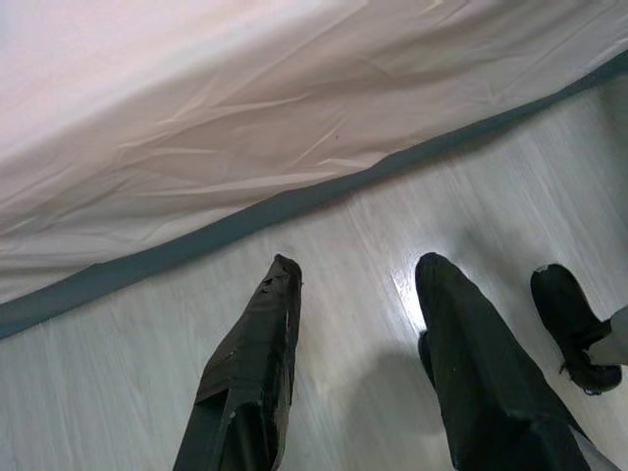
[request] Tell me: point (192, 159) or point (148, 397), which is nearer the camera?
[reply] point (192, 159)
[request] How far apart are point (572, 69) and point (579, 349) in real space, point to point?
[reply] around 39.4 centimetres
[request] What is the depth value of point (336, 384)?
[reply] around 65.1 centimetres
[request] Say which is nearer to the lens: point (579, 349) or point (292, 103).
[reply] point (292, 103)
